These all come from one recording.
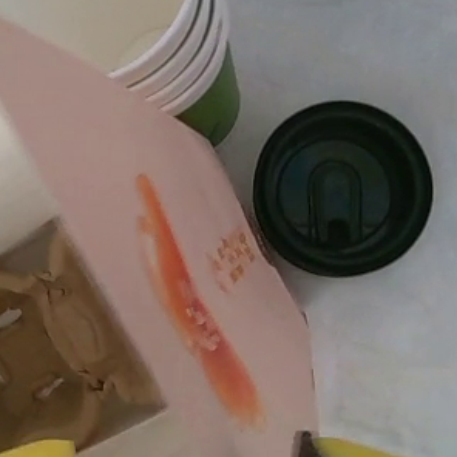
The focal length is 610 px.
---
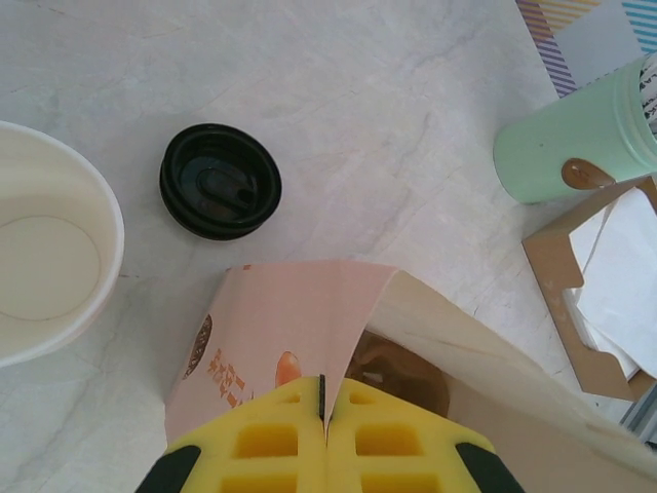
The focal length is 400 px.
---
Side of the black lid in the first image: right.
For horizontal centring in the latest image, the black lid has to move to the right.
